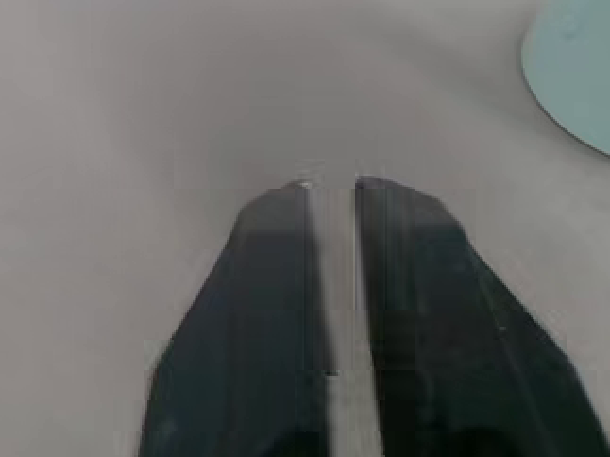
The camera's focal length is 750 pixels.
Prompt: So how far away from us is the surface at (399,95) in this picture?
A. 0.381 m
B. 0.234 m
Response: B

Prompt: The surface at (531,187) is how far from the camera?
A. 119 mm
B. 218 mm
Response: B

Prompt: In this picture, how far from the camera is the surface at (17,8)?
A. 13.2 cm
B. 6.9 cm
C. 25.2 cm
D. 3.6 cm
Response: C

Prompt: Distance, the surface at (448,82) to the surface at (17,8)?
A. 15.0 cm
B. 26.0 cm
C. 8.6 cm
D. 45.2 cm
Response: A

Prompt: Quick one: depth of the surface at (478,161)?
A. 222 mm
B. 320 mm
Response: A

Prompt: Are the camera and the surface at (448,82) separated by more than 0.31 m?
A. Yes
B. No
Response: B

